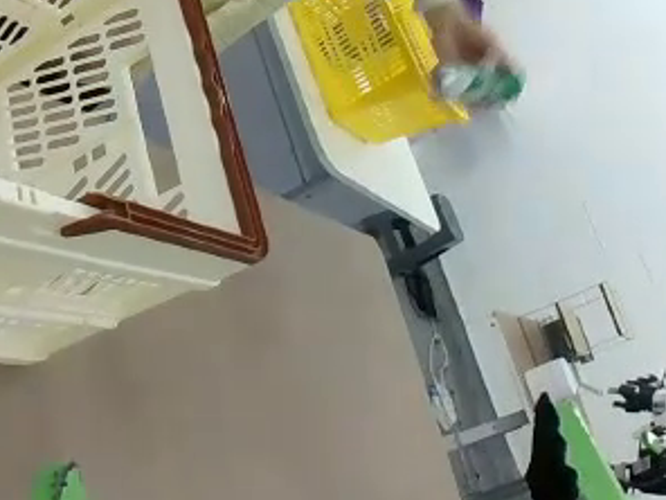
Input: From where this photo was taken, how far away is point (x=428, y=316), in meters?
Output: 4.528 meters
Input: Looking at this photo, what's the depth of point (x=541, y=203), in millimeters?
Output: 4625 millimeters
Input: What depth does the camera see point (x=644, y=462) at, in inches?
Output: 43.1 inches
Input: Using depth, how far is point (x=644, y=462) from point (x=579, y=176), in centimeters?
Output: 364.0 centimeters
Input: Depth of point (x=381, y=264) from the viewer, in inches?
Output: 51.8 inches
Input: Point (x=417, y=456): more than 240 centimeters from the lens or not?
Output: nope
